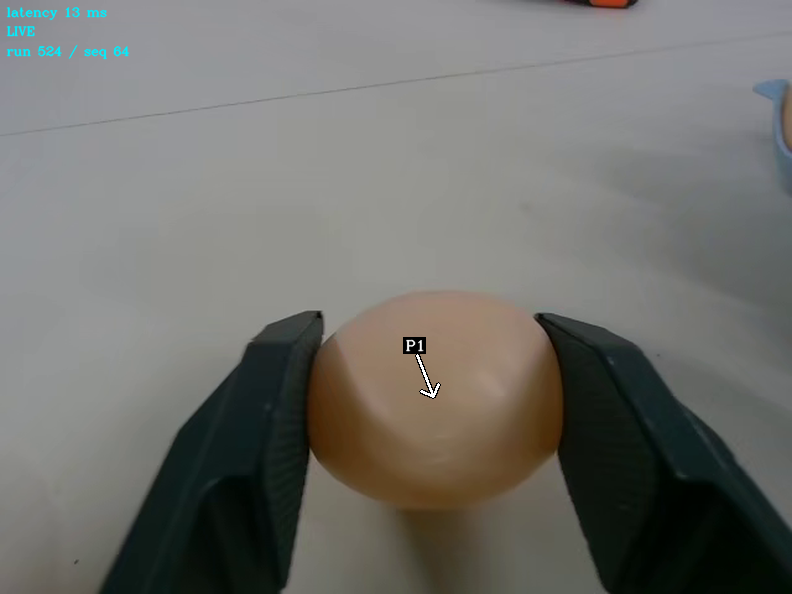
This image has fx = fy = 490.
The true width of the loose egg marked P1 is 43mm.
